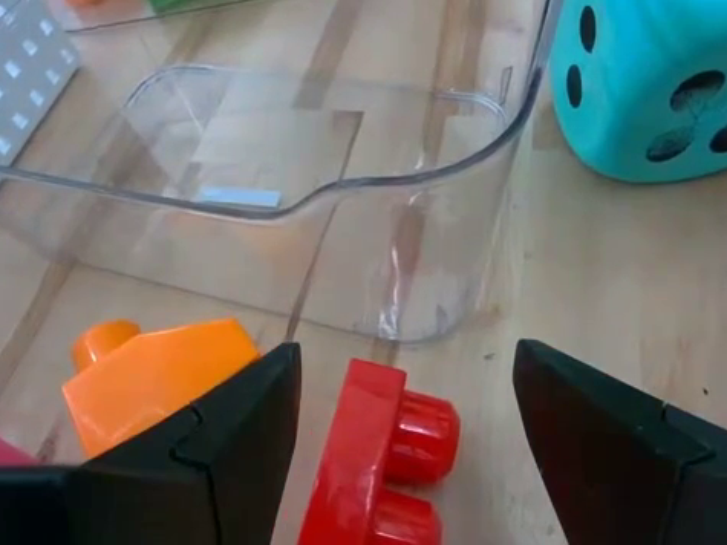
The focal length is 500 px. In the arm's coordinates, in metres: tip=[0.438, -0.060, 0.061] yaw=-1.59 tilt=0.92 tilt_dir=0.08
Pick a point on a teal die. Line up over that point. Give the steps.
Teal die: pixel (692, 72)
Spot straight below the gripper: (420, 424)
Gap right in the image ≈ 0.100 m
Gap up in the image ≈ 0.106 m
Image right, in the arm's axes = (cos(yaw), sin(yaw)) = (cos(-1.59), sin(-1.59)) = (-0.019, -1.000)
Image up, in the arm's axes = (-sin(yaw), cos(yaw)) = (1.000, -0.019)
Move = gap right × image right + gap up × image up = 0.100 × (-0.019, -1.000) + 0.106 × (1.000, -0.019) = (0.104, -0.102) m
New position = tip + move = (0.438, -0.060) + (0.104, -0.102) = (0.542, -0.162) m
Length of the move = √(0.104² + (-0.102)²) = 0.146 m
Lined up before moving (within 0.02 m)? 0.146 ≥ 0.02, so no
